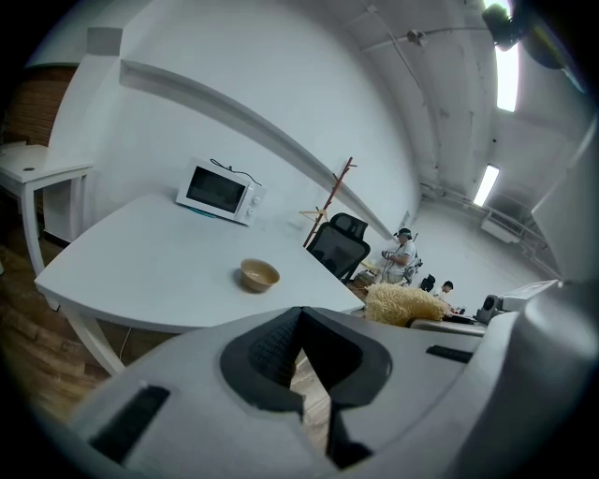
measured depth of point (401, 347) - 4.4 centimetres
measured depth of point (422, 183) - 272.4 centimetres
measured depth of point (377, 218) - 223.2 centimetres
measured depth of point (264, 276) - 41.2 centimetres
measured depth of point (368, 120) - 128.6 centimetres
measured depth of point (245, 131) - 91.9 centimetres
